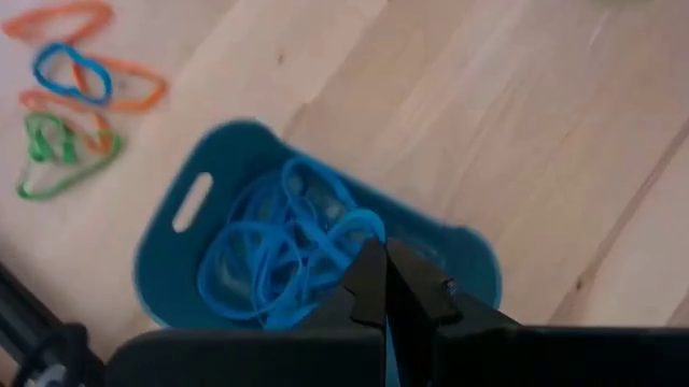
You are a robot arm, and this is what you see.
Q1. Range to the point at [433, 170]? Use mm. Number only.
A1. 215

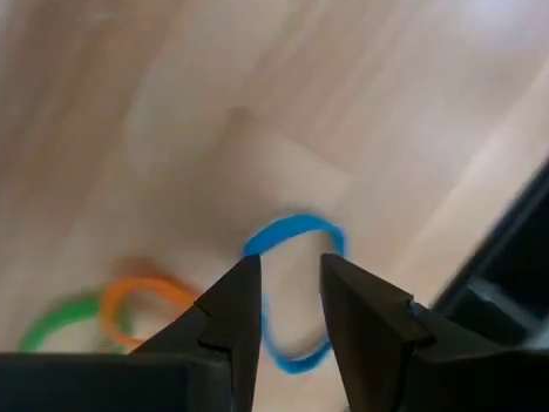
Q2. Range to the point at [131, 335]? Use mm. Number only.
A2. 109

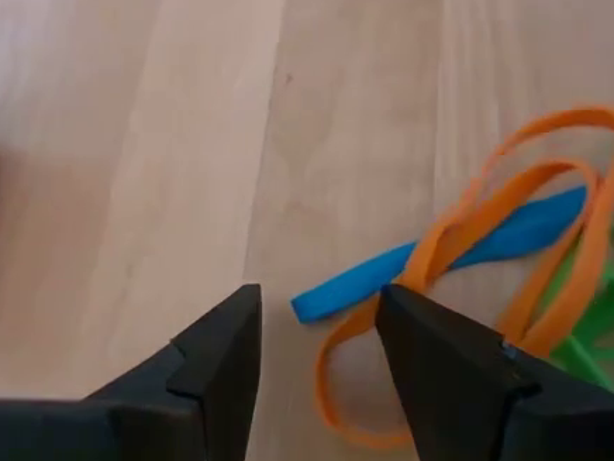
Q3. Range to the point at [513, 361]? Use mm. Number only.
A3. 69

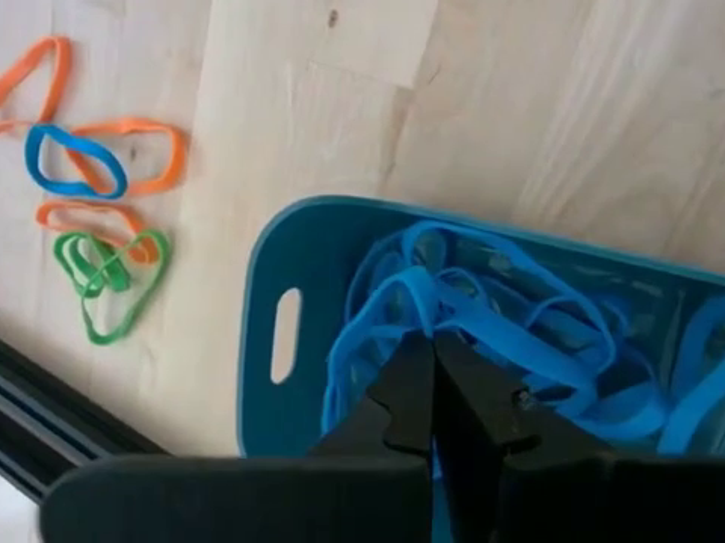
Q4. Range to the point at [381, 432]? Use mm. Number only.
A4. 63

